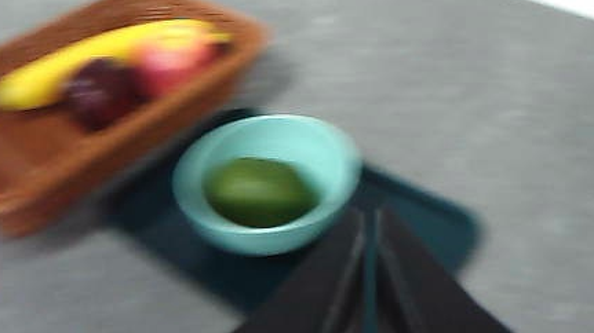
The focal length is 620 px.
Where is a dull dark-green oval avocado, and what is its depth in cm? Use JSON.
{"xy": [255, 190], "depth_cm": 44.1}
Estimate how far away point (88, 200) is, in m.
0.499
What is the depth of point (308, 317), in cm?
8.2
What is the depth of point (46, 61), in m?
0.565
